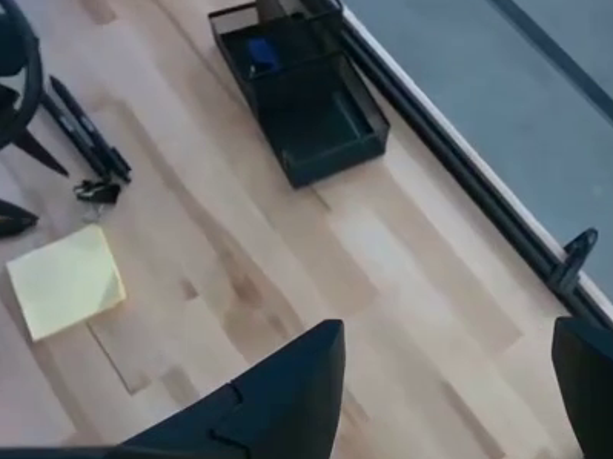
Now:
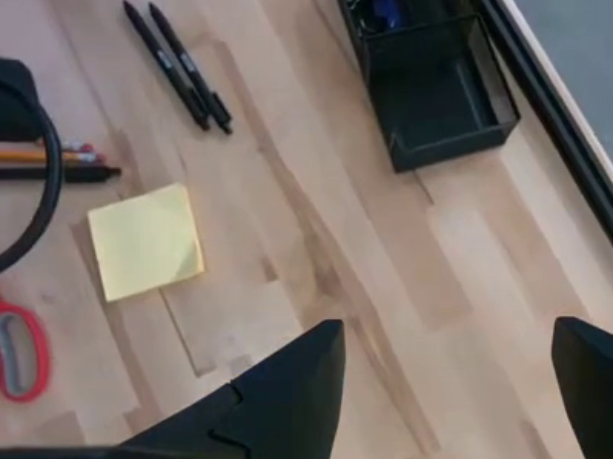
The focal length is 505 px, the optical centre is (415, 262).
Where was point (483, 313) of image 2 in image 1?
[389, 295]
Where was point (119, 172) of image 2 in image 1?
[33, 224]
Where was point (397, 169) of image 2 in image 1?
[294, 186]
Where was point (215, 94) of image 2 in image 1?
[114, 149]
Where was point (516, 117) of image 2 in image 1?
[387, 125]
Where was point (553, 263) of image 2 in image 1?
[444, 244]
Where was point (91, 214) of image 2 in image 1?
[10, 264]
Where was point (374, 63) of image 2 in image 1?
[260, 100]
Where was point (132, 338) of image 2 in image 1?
[62, 370]
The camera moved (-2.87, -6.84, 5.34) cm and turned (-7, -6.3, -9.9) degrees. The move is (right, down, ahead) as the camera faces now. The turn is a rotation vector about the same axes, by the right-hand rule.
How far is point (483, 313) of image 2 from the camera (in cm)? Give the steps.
Match in image 1: (389, 295)
Lens distortion: small
Corrected for the turn = (389, 295) rotated by (7, 6.3, 9.9) degrees = (444, 233)
Parallax in y = 233 − 313 = -80 px
Pixels from centre = 233 − 262 = -29 px
Depth = (focal length × move down − pixels from centre × move ahead) ÷ parallax = (505 × (-6.84) − (-29) × 5.34) ÷ (-80) = (-3454.2 − (-154.86)) ÷ (-80) = -3299.34 ÷ (-80) = 41.2 cm
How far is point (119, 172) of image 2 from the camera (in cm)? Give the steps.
Match in image 1: (33, 224)
Lens distortion: small
Corrected for the turn = (33, 224) rotated by (7, 6.3, 9.9) degrees = (123, 108)
Parallax in y = 108 − 172 = -64 px
Pixels from centre = 108 − 262 = -154 px
Depth = (focal length × move down − pixels from centre × move ahead) ÷ parallax = (505 × (-6.84) − (-154) × 5.34) ÷ (-64) = (-3454.2 − (-822.36)) ÷ (-64) = -2631.84 ÷ (-64) = 41.1 cm
